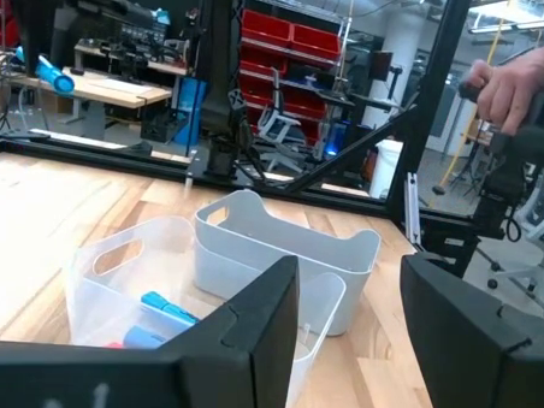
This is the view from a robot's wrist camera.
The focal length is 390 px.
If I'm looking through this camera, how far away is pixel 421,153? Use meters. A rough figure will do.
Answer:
0.75
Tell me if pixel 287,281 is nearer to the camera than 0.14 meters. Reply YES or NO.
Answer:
YES
